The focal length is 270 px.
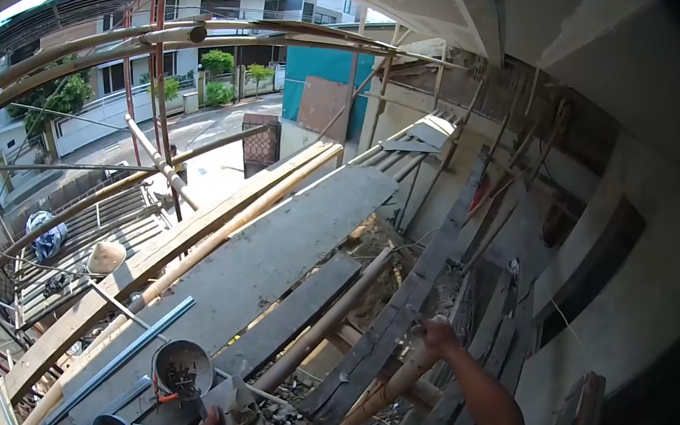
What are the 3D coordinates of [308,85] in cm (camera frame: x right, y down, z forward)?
(-64.7, -277.9, 531.7)

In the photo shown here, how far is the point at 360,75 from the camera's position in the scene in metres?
4.681

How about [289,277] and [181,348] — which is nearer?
[181,348]

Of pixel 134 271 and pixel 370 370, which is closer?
pixel 370 370

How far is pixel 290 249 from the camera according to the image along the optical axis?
1.082 m

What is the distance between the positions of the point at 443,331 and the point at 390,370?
1.276 ft

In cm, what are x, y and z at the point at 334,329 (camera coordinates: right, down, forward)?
(-1.7, 40.6, 87.1)

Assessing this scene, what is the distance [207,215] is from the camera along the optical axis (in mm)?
1130

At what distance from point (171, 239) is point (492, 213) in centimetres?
418.2

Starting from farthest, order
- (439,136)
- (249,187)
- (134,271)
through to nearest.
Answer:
(439,136), (249,187), (134,271)

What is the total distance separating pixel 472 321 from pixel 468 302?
0.376 m

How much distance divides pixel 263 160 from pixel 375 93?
3416 millimetres

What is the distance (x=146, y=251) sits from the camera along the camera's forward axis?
92.1cm

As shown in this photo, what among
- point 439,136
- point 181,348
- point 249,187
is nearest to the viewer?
point 181,348

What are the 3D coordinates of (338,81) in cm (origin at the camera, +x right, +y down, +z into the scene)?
(0.4, -257.7, 478.6)

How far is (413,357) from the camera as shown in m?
0.628

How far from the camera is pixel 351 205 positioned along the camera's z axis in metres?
1.330

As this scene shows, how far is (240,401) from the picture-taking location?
0.281 metres

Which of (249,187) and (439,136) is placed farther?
(439,136)

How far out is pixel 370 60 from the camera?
4.345 metres

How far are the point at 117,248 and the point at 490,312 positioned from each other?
2421mm

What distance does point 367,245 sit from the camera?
10.798 ft

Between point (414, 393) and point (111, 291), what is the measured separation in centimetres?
118.8
